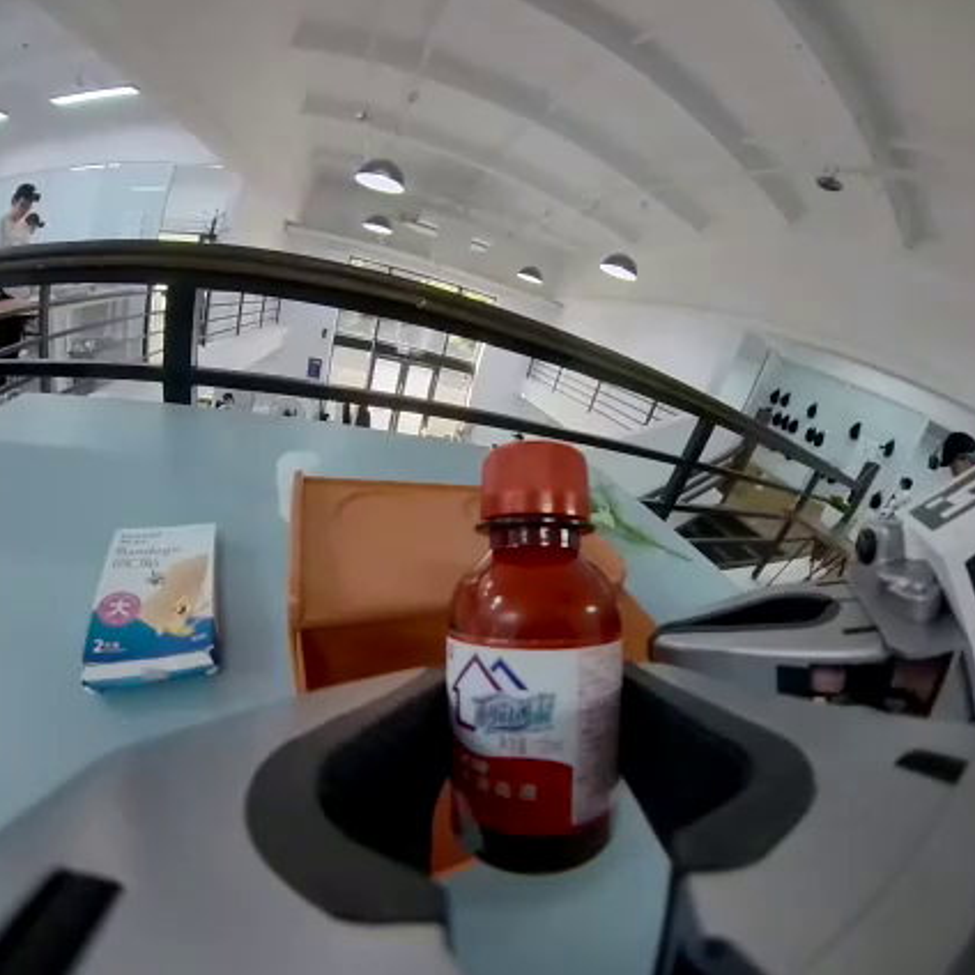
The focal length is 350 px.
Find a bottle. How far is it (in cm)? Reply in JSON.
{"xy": [534, 672], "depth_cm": 6.8}
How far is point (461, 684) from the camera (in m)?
0.074
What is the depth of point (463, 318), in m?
0.581
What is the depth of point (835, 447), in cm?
445.5
